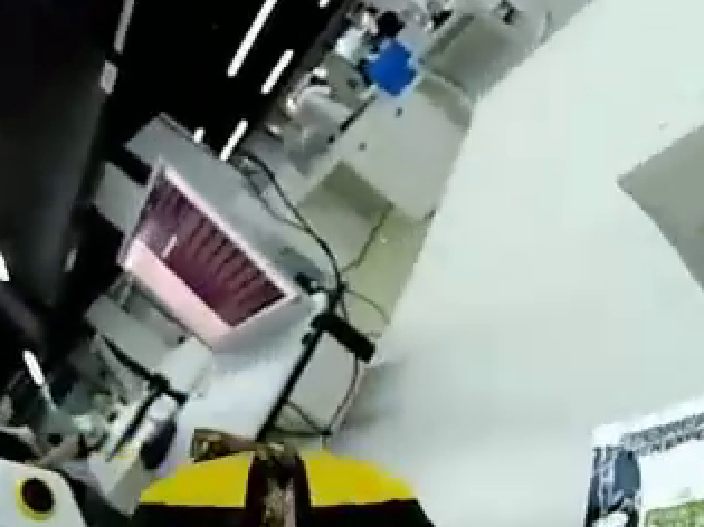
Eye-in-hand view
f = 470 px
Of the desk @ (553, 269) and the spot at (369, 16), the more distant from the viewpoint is the spot at (369, 16).
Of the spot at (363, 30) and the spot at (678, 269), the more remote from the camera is the spot at (363, 30).
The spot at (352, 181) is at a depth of 3.63 m.
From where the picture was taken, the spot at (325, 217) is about 3.76 m away.
